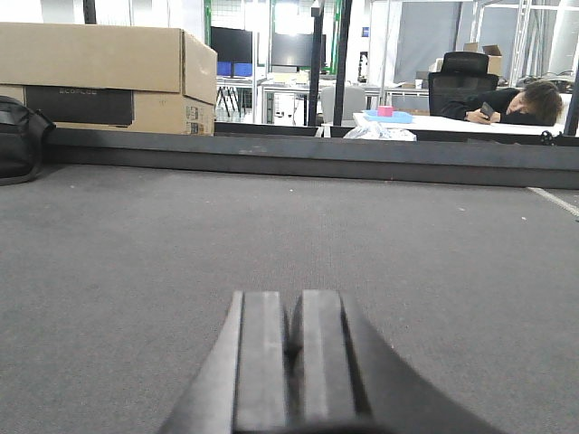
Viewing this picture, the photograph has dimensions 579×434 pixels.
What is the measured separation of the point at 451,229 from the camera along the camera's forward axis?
2.177 feet

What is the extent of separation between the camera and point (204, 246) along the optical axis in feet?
1.881

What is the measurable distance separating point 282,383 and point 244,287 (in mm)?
399

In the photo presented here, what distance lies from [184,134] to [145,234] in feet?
1.314

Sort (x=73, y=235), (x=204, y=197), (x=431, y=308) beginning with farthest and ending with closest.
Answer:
(x=204, y=197)
(x=73, y=235)
(x=431, y=308)

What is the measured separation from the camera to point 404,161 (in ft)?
2.953

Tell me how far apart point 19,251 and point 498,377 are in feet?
1.728

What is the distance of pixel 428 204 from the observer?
77.1 cm

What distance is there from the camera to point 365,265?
21.09 inches

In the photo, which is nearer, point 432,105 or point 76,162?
point 76,162

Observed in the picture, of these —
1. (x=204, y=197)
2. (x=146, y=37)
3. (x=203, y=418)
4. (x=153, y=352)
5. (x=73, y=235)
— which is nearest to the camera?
(x=203, y=418)

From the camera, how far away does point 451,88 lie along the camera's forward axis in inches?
111.03

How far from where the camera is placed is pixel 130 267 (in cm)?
51.2

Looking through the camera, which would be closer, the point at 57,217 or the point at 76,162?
the point at 57,217

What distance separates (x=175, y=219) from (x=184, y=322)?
11.14 inches

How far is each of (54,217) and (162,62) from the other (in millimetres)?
410

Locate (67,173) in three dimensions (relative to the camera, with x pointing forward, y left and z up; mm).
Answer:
(901, 443, 58)

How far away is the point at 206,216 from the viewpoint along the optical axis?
68.0 centimetres

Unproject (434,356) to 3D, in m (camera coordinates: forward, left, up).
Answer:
(0.375, -0.121, -0.129)

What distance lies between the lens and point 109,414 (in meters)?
0.299

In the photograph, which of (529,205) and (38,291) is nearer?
(38,291)

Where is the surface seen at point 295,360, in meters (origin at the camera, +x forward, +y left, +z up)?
(0.086, -0.001, -0.030)

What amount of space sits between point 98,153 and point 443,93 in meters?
2.386
